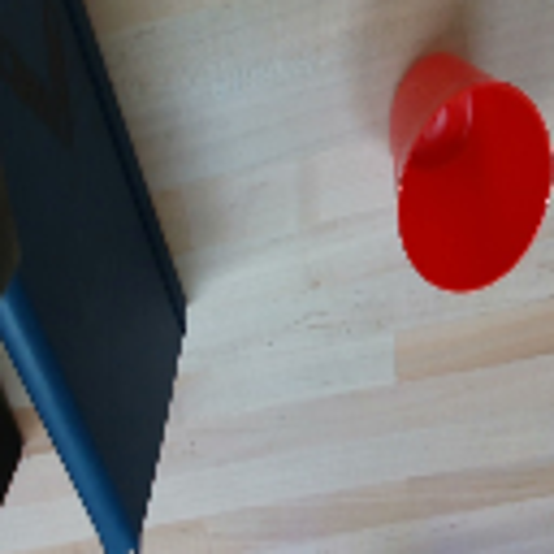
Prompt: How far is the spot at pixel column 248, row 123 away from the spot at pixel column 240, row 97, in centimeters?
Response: About 1.2 centimetres.

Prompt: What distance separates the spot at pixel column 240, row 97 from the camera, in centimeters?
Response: About 31.1 centimetres.

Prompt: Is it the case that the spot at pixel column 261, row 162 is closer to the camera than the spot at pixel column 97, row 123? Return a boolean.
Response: False

